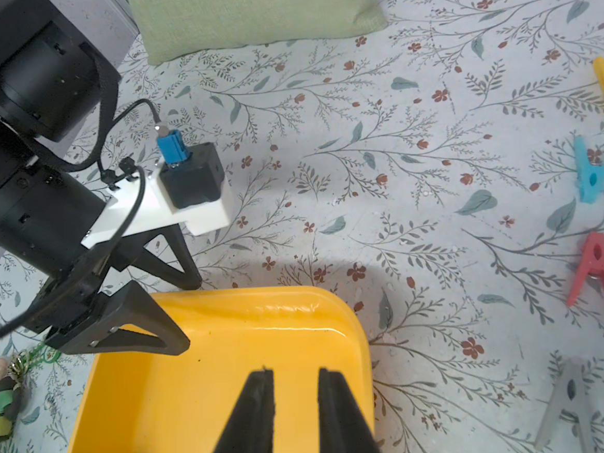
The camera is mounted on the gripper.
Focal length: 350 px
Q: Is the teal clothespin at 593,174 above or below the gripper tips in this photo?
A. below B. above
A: B. above
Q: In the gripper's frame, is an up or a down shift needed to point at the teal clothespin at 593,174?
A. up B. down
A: B. down
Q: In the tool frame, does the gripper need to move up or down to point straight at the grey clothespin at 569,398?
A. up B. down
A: B. down
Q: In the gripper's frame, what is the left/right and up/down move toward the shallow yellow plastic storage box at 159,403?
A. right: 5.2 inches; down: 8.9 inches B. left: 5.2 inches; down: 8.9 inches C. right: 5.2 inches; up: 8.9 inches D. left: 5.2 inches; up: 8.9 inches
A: B. left: 5.2 inches; down: 8.9 inches
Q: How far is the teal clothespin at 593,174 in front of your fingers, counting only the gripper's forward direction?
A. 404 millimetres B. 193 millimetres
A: B. 193 millimetres
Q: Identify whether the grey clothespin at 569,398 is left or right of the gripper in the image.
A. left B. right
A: B. right
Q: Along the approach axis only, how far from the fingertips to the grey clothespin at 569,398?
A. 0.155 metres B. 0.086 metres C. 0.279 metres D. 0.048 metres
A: B. 0.086 metres
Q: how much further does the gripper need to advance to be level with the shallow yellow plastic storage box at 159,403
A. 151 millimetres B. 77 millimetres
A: A. 151 millimetres
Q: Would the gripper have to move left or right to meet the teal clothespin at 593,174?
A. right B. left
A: A. right
